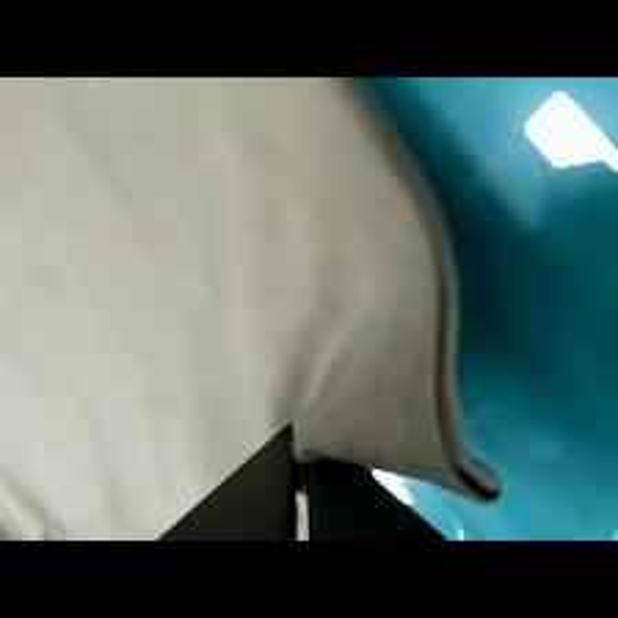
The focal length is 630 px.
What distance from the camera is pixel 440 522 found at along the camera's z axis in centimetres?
21.6

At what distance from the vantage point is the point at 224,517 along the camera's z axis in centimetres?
13.8

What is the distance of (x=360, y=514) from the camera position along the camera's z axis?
13.4 cm

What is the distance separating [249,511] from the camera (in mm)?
140

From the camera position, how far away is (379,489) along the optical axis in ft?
0.481
